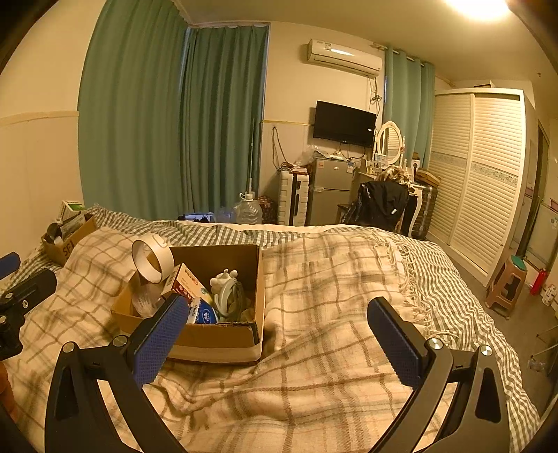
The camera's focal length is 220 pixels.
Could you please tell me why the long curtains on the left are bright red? The long curtains on the left are actually green, not bright red.
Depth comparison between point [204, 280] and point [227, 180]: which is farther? point [227, 180]
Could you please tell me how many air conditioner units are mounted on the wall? One air conditioner
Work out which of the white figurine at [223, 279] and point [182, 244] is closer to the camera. white figurine at [223, 279]
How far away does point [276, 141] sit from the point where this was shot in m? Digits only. 2.22
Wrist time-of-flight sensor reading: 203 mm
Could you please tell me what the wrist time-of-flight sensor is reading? 203 mm
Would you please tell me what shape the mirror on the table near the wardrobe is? The mirror is oval.
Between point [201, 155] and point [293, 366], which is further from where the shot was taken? point [201, 155]
